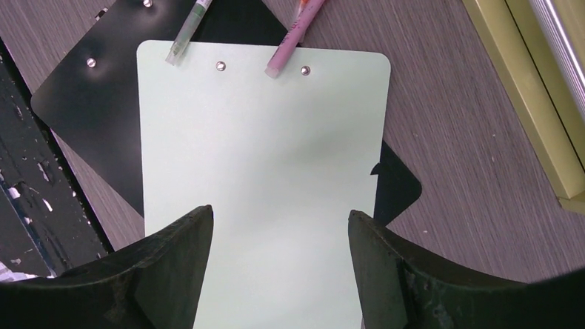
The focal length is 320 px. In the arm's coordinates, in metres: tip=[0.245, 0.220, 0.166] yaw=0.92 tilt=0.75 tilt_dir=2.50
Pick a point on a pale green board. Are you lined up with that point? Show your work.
Pale green board: pixel (262, 144)
Where the gripper would land if it went straight down: (282, 176)
Error right in the picture ≈ -0.018 m
Error up in the picture ≈ 0.029 m
Picture right, in the arm's axes = (cos(yaw), sin(yaw)) = (cos(0.92), sin(0.92)) = (0.606, 0.796)
Picture up, in the arm's axes = (-sin(yaw), cos(yaw)) = (-0.796, 0.606)
Move = error right · picture right + error up · picture up = -0.018 · (0.606, 0.796) + 0.029 · (-0.796, 0.606) = (-0.034, 0.003) m
Goal = tip + move = (0.245, 0.220) + (-0.034, 0.003) = (0.211, 0.223) m
Distance to move = √((-0.034)² + 0.003²) = 0.034 m
Lined up (within 0.02 m)? 0.034 ≥ 0.02, so no
